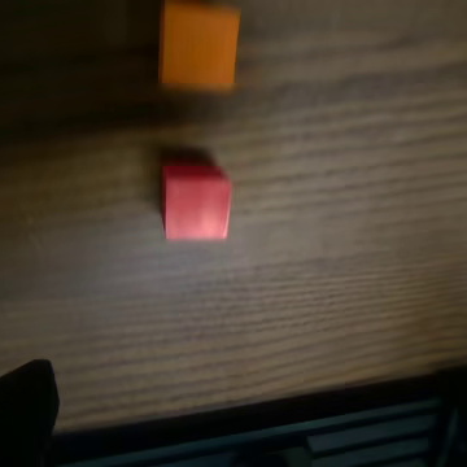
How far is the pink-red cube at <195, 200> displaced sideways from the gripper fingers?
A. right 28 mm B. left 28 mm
B
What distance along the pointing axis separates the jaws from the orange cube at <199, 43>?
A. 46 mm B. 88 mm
B
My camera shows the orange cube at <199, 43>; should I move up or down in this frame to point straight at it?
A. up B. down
A
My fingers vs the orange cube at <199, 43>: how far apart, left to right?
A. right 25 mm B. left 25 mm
B
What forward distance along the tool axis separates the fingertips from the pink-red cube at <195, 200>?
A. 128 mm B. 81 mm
B
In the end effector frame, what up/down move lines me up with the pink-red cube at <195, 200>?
up 13 mm
